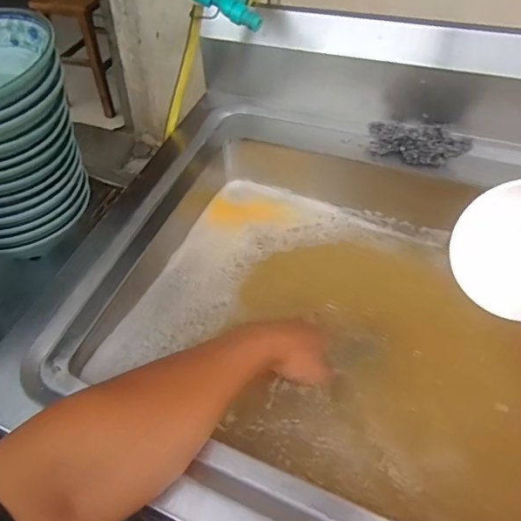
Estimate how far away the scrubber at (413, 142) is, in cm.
62.7
